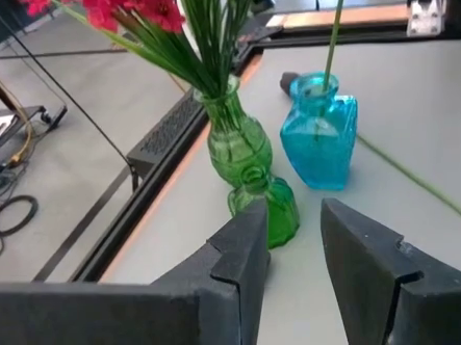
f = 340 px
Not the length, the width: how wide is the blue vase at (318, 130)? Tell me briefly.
About 0.074 metres, judging by the image.
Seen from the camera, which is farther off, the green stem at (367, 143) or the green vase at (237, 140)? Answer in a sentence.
The green stem is further.
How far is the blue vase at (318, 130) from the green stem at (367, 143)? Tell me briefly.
Around 0.127 metres, point to point.
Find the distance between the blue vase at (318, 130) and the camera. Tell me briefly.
Maybe 0.328 metres.
